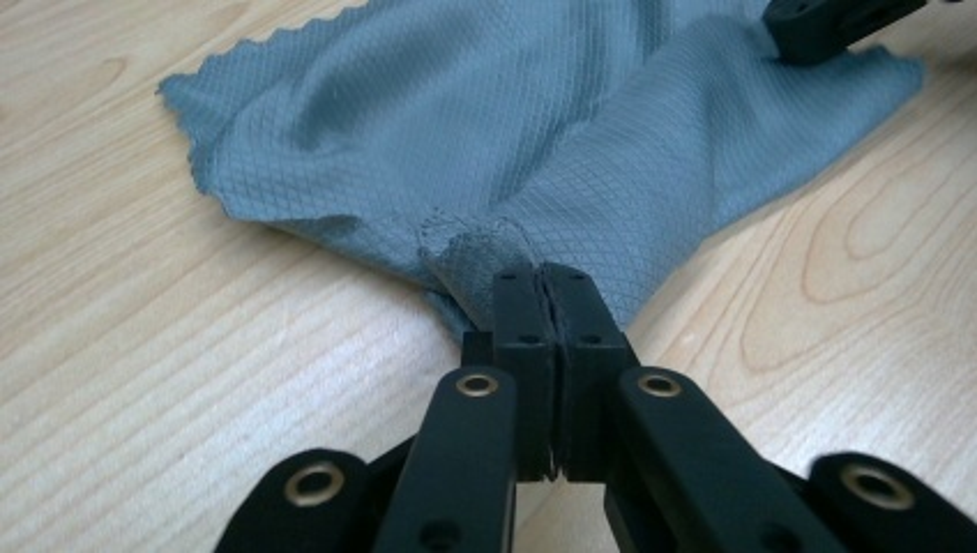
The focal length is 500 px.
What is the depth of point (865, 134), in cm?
16.4
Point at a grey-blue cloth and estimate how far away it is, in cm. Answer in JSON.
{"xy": [466, 137], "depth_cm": 16.5}
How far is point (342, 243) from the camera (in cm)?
12.8
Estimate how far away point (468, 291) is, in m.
0.11
